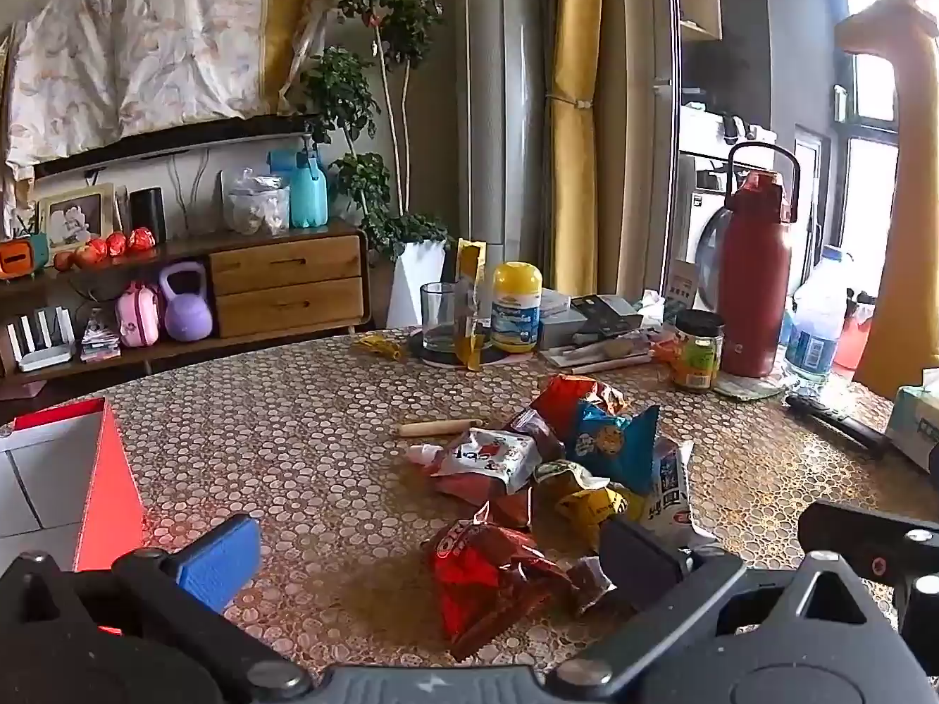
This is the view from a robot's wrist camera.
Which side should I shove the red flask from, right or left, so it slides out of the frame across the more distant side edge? Right
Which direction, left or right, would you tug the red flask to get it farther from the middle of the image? Right
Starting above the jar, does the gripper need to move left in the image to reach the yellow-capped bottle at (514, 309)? Yes
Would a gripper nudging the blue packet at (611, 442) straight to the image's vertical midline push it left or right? Left
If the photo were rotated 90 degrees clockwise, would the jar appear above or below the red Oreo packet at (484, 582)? Below
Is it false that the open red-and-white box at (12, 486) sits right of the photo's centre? Yes
